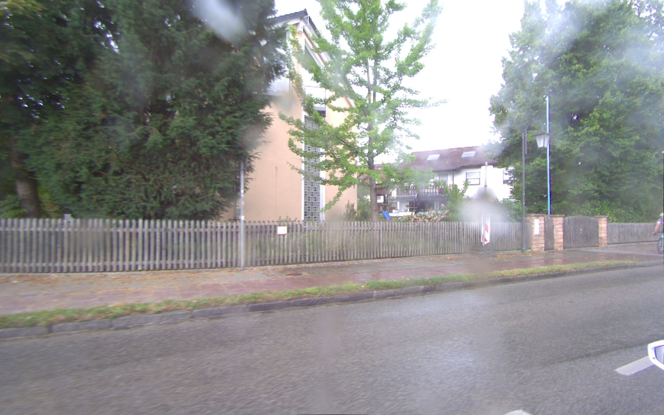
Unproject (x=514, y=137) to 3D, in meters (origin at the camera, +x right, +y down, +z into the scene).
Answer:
(9.10, -3.53, 17.28)

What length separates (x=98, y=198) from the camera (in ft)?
22.1

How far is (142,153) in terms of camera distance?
267 inches

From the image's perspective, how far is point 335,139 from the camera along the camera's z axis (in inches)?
382

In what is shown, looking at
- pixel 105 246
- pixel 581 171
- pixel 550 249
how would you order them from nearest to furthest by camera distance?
pixel 105 246
pixel 550 249
pixel 581 171

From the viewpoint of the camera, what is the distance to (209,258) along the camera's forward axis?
7296 mm

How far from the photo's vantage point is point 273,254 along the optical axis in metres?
7.96

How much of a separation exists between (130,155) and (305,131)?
4.53m

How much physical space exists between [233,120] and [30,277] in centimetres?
448

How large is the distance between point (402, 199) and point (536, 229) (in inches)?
1070

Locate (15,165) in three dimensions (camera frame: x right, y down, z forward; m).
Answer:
(-7.02, -0.93, 7.48)

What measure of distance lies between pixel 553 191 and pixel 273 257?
16.6 metres

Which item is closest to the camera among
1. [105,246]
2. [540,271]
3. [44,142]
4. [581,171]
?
[44,142]

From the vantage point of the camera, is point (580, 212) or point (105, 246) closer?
point (105, 246)

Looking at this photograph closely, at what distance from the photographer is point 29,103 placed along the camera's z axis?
21.3 feet

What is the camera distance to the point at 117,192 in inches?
270

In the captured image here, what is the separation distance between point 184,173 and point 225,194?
1.22 meters

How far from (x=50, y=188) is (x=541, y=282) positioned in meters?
10.3

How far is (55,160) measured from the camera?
21.1 feet

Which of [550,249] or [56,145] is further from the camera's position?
[550,249]

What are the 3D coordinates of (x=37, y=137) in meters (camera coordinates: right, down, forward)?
(-5.44, -1.29, 6.24)

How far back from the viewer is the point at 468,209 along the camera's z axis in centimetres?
1367

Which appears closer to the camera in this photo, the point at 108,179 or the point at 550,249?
the point at 108,179
